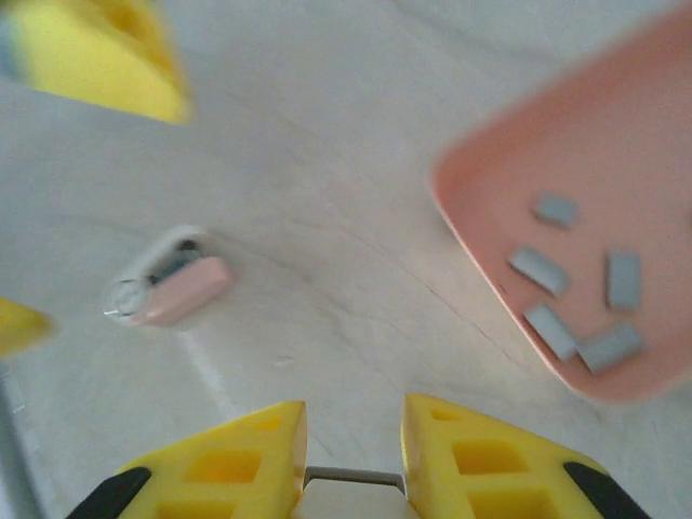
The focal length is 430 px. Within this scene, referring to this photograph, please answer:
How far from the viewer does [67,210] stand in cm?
29.9

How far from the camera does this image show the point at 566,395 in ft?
0.664

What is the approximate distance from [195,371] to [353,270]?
11.0 centimetres

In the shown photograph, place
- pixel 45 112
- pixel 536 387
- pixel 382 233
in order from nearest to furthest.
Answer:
1. pixel 536 387
2. pixel 382 233
3. pixel 45 112

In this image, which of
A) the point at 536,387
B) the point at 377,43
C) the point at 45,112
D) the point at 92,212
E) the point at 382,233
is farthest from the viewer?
the point at 45,112

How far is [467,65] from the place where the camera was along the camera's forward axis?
254mm

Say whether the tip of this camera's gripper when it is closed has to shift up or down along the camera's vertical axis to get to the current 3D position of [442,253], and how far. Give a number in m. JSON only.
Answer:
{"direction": "up", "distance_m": 0.039}

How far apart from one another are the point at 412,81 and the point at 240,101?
11.5cm

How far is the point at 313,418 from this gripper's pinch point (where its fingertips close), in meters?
0.144

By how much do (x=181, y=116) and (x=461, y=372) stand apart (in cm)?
17.2

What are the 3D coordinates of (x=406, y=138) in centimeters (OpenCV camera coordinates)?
(3.9, -7.3, 25.2)

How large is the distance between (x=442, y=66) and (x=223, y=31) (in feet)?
0.529

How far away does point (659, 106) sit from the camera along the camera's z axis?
0.221m

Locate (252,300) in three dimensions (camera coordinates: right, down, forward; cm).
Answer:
(-5.2, 2.3, 25.1)

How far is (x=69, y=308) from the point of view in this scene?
0.914 ft

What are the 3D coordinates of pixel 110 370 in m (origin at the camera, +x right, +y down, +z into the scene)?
(-0.142, 0.068, 0.261)

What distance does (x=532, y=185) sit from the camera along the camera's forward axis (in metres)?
0.227

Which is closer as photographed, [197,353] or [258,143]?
[197,353]

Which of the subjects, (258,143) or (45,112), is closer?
(258,143)

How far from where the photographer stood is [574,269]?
0.696 feet

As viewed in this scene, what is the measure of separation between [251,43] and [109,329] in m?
0.215

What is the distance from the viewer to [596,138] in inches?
8.85

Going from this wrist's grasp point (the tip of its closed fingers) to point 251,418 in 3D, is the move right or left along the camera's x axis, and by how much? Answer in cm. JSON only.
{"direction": "left", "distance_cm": 1.8}

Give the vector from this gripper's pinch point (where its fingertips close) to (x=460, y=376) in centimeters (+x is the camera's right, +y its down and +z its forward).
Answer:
(5.9, 2.4, 12.2)

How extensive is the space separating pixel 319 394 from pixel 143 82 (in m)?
0.168

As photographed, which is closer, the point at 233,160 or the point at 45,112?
the point at 233,160

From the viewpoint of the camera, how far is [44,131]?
0.322 meters
